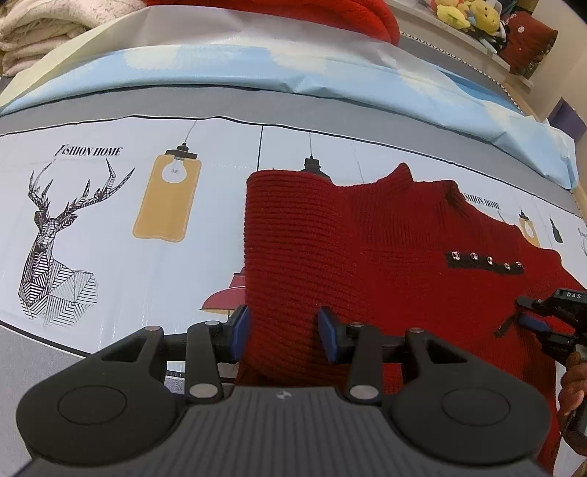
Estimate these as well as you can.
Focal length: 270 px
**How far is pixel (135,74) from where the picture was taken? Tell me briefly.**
About 36.1 centimetres from the camera.

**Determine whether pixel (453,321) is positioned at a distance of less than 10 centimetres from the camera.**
No.

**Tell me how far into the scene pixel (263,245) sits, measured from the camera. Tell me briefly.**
17.7 centimetres, roughly.

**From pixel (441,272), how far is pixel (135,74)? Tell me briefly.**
Roughly 55.2 centimetres.

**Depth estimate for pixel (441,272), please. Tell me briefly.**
About 26.1 centimetres.

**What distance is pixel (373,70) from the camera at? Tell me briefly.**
Roughly 46.4 centimetres from the viewpoint.

